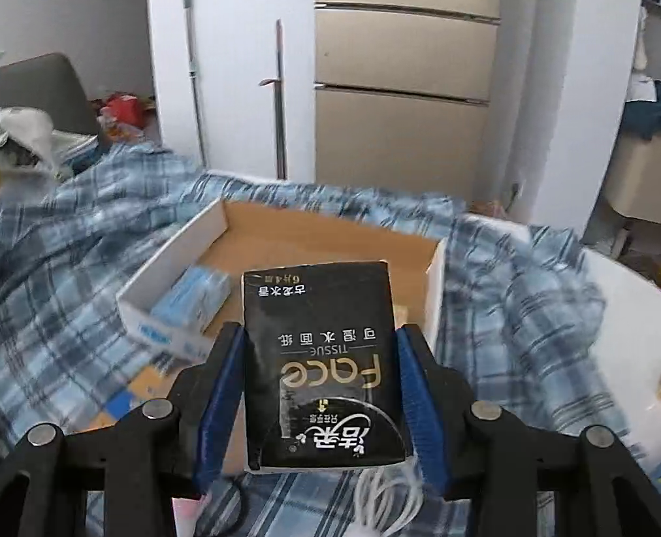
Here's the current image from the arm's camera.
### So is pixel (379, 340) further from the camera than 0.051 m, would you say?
yes

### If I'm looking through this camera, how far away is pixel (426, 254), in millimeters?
386 mm

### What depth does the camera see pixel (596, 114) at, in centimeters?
102.0 cm

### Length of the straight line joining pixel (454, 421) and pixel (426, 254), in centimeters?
32.0 cm

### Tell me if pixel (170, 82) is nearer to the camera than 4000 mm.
yes

